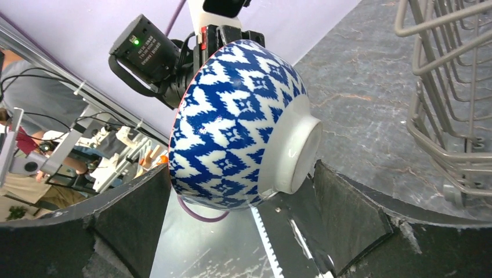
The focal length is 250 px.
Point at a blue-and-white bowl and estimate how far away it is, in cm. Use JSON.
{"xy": [246, 132], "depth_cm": 12.0}
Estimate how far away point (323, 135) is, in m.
0.47
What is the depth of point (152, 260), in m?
0.12
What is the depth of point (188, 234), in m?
0.57
